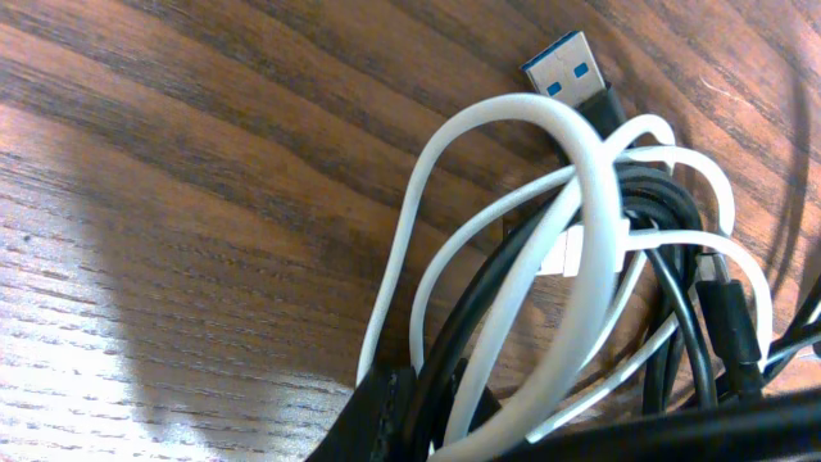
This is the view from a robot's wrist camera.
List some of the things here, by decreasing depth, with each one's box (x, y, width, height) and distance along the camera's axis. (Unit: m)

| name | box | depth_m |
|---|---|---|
| white cable | [582, 252, 65, 115] | 0.106 |
| white cable | [409, 146, 326, 227] | 0.102 |
| white cable | [527, 230, 245, 213] | 0.095 |
| black USB cable | [522, 31, 162, 384] | 0.083 |

